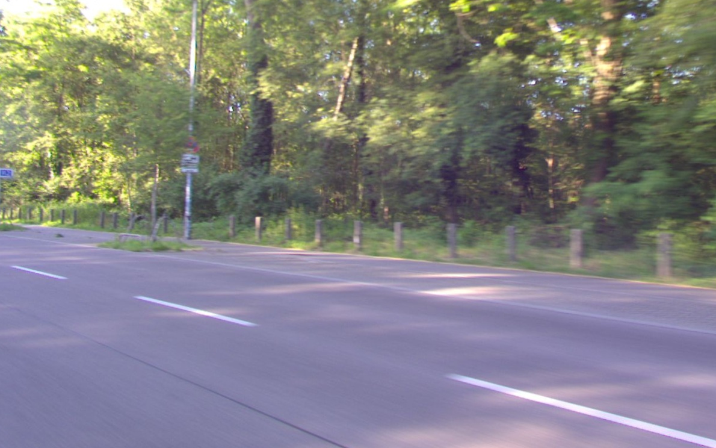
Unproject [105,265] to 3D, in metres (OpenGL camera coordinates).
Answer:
(-5.38, -0.85, -13.78)

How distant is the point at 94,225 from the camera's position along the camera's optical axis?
104 ft

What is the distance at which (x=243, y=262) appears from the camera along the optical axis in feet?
47.3

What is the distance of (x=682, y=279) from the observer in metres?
10.6

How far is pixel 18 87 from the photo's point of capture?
1936 inches

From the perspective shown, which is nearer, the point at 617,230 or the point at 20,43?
the point at 617,230

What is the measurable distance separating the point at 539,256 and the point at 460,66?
9550mm

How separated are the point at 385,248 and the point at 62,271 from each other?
7.97 m

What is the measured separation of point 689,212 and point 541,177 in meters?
6.68

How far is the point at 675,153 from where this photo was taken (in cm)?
1461

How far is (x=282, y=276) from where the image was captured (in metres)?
11.6

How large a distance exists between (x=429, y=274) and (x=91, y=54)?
133ft

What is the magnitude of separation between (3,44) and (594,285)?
1996 inches

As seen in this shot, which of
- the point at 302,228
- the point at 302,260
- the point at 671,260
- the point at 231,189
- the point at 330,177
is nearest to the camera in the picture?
the point at 671,260

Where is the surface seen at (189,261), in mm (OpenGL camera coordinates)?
(-3866, -827, -14708)

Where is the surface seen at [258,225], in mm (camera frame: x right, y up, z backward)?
(-3714, -32, -23550)

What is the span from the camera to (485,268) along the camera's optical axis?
13141 mm

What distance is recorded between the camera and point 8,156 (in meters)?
48.0

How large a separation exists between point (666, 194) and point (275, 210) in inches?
551

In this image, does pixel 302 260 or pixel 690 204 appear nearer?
pixel 690 204

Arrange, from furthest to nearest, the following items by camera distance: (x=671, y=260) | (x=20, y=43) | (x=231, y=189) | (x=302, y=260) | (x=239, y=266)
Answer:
(x=20, y=43) → (x=231, y=189) → (x=302, y=260) → (x=239, y=266) → (x=671, y=260)

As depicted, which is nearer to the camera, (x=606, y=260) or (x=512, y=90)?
(x=606, y=260)

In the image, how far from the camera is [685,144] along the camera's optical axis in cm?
1563
